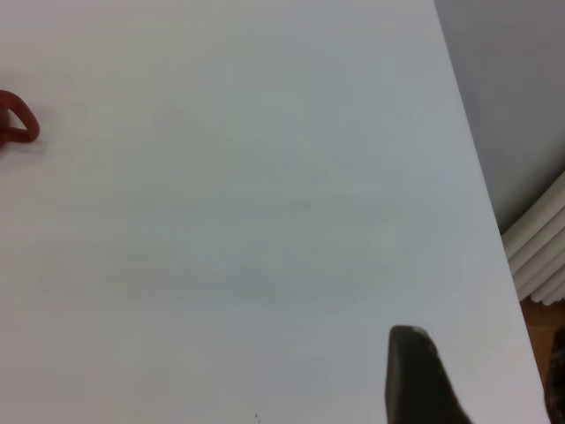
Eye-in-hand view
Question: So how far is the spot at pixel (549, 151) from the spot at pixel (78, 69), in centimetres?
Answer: 89.9 centimetres.

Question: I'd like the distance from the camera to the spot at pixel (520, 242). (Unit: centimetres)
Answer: 124.3 centimetres.

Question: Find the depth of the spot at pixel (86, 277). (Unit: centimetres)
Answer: 47.9 centimetres.

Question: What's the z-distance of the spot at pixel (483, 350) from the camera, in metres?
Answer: 0.481 metres.

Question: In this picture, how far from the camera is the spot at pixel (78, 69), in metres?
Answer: 0.605 metres.

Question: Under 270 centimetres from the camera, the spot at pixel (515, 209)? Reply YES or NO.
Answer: YES.

